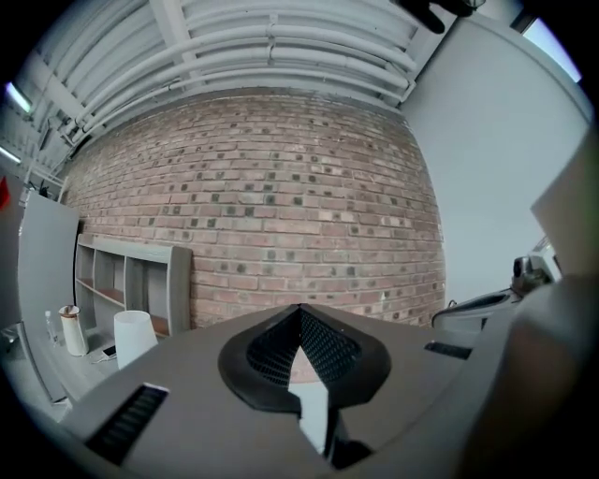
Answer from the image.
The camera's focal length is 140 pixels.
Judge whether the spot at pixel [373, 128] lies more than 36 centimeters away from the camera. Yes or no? yes
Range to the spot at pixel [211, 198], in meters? Somewhere near 0.560 meters.
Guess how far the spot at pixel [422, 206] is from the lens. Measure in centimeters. Looks like 68.4 centimeters.
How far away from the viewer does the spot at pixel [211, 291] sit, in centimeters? 49.4 centimeters or so.
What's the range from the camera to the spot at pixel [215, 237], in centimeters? I'd say 53.4 centimeters.
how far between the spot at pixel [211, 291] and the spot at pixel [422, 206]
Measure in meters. Best guess: 1.187 meters.
